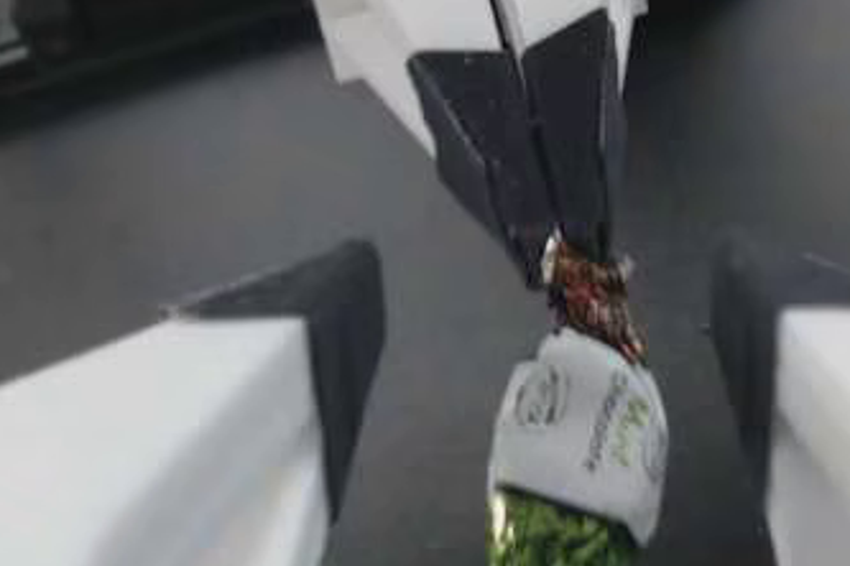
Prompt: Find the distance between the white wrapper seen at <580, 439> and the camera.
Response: About 17.9 centimetres.

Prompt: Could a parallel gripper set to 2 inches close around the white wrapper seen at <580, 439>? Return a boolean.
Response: True

